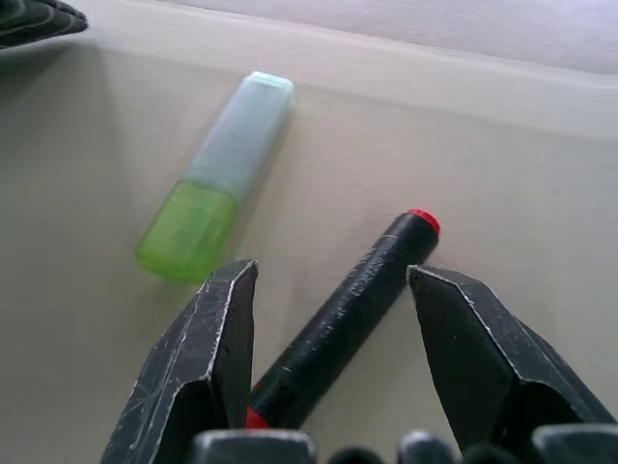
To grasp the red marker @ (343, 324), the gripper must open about 1.7 cm.
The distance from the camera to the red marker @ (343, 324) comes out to 12.0 cm.
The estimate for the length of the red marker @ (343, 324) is 8.6 cm.
